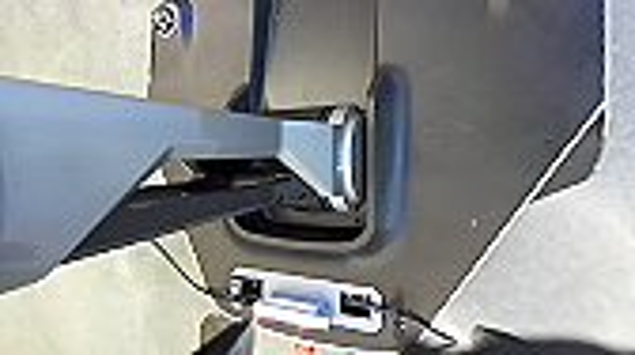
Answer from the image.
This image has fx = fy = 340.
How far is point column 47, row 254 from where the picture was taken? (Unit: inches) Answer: 5.5
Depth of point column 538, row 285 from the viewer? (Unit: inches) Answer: 24.2
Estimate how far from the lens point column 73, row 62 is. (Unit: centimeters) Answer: 107.9
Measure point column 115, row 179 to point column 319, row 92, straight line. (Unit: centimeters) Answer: 37.4
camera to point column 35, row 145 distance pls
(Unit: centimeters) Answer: 12.8
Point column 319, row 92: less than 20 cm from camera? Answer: no
